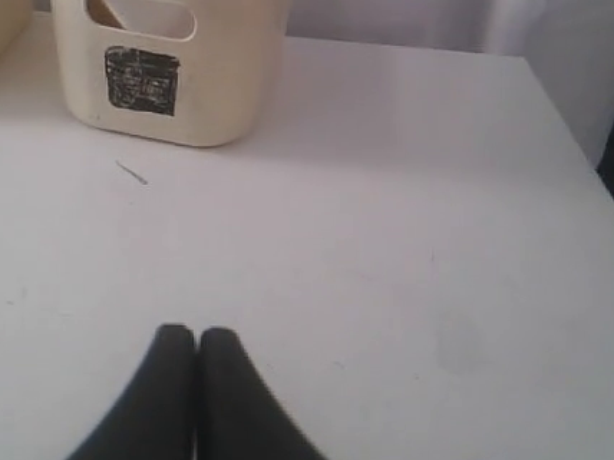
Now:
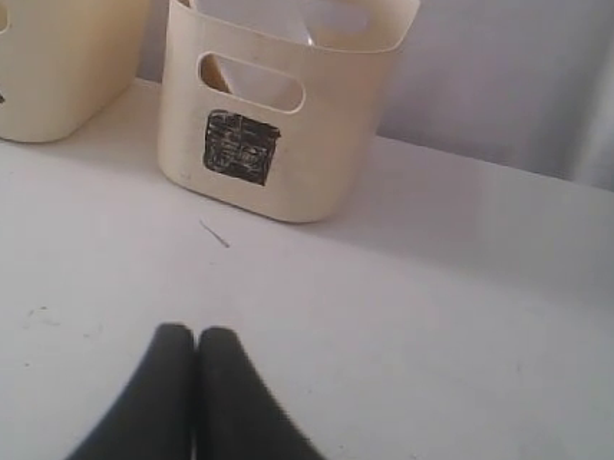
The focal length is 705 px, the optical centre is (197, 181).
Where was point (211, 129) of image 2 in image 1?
[110, 67]
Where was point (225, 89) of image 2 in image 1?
[116, 24]
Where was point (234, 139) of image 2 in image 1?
[135, 74]
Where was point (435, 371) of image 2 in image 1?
[354, 276]
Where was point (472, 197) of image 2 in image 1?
[385, 87]
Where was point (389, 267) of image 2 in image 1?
[307, 176]
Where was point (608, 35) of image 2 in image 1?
out of view
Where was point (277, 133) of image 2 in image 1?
[176, 63]
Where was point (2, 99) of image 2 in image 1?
out of view
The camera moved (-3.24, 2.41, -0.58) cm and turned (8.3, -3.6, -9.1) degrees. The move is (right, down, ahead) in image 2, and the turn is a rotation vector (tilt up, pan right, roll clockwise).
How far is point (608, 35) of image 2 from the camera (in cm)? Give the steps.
Same point in image 1: out of view, so can't triangulate
Estimated depth ~ 69.1 cm
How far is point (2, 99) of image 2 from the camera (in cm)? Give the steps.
Same point in image 1: out of view, so can't triangulate
Estimated depth ~ 57.0 cm
